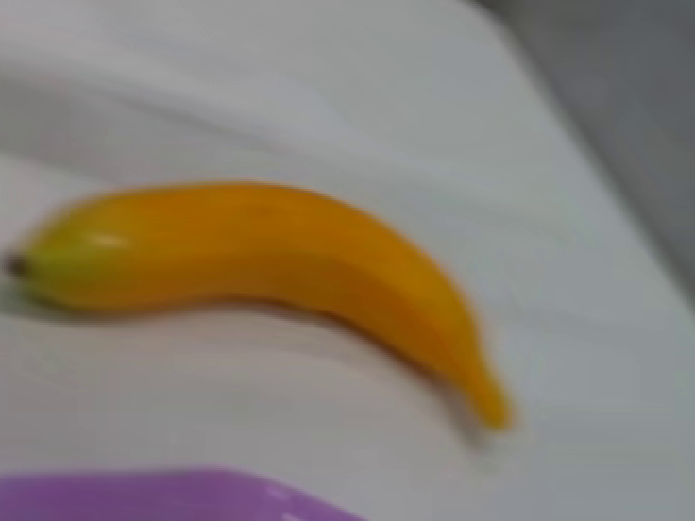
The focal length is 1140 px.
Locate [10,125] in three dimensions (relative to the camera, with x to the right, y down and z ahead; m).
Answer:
(-0.126, -0.051, 0.443)

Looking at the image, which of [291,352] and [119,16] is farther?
[119,16]

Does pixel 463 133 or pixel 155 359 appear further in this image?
pixel 463 133

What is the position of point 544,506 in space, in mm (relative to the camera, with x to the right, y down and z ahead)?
(77, 96, 444)

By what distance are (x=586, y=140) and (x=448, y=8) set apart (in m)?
0.15

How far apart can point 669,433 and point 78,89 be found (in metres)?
0.31

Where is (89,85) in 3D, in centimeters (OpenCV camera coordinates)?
(-10.8, -7.4, 49.5)

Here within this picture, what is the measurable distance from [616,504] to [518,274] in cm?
14.2

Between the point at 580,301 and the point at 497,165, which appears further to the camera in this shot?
the point at 497,165

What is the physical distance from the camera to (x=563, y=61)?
2.680 ft

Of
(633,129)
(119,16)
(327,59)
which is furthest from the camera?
(633,129)

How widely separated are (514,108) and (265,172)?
28.8 cm

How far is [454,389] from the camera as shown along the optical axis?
46.3cm

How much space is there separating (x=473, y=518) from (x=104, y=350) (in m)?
0.14

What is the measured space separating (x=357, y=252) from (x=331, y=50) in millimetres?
265

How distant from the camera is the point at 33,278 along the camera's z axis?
35.4 cm

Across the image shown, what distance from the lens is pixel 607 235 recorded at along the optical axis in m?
0.68

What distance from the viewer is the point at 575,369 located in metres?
0.54

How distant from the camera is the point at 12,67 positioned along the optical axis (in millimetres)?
473

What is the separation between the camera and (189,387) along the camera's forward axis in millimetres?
387

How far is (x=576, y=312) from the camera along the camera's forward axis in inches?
22.88

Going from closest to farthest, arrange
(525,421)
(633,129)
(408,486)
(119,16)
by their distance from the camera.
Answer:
1. (408,486)
2. (525,421)
3. (119,16)
4. (633,129)

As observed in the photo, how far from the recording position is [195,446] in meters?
0.37
